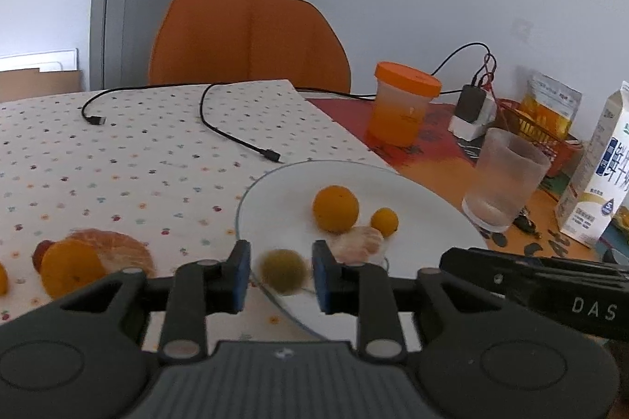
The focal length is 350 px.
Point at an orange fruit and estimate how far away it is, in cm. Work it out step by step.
Pixel: (334, 205)
Opposite edges: (335, 185), (335, 233)
Span in pixels = 233 − 185 = 48 px
True span ≈ 4.0 cm
Distance = focal length × true span ÷ span in pixels = 350 × 4.0 ÷ 48 = 29.2 cm
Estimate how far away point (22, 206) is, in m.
0.242
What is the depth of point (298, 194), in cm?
30.2
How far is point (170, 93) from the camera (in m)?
0.507
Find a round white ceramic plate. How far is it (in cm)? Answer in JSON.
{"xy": [275, 211], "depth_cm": 27.6}
